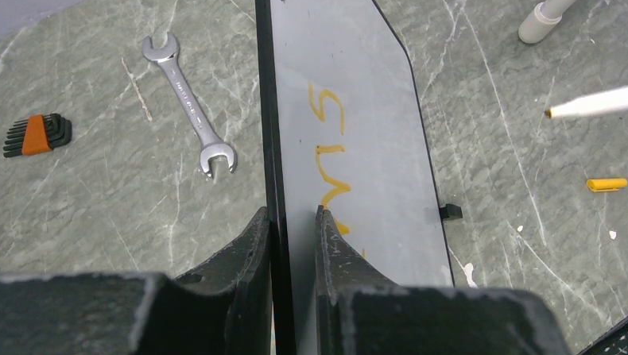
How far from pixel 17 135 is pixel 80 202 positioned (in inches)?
4.89

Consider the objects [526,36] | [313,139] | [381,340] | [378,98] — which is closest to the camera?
[381,340]

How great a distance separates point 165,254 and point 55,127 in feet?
0.703

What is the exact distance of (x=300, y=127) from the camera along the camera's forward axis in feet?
0.495

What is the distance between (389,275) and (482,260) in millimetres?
234

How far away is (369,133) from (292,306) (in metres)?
0.142

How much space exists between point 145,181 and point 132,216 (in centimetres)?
4.3

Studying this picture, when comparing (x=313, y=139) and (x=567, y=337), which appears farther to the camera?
(x=567, y=337)

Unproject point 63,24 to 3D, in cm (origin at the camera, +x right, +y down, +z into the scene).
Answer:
(-34.8, -21.3, 46.9)

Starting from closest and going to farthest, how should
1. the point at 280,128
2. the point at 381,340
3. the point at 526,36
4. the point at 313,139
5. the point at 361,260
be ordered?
the point at 381,340, the point at 361,260, the point at 280,128, the point at 313,139, the point at 526,36

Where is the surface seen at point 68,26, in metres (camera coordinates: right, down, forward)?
(-0.339, -0.209, 0.468)

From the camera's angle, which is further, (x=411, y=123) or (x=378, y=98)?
(x=411, y=123)

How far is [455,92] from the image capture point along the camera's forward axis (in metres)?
0.442

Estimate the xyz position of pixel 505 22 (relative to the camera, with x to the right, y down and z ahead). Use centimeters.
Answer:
(26.5, -21.5, 47.1)

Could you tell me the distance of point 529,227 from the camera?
1.295ft

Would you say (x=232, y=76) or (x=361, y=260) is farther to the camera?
(x=232, y=76)

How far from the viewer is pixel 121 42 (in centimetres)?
46.0

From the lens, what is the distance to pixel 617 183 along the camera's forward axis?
0.400 m

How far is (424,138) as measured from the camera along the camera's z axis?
1.282ft

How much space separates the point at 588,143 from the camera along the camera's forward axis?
0.423m

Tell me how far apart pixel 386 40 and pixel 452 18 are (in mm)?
202

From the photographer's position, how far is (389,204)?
0.232 m

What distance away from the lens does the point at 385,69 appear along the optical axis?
1.005ft
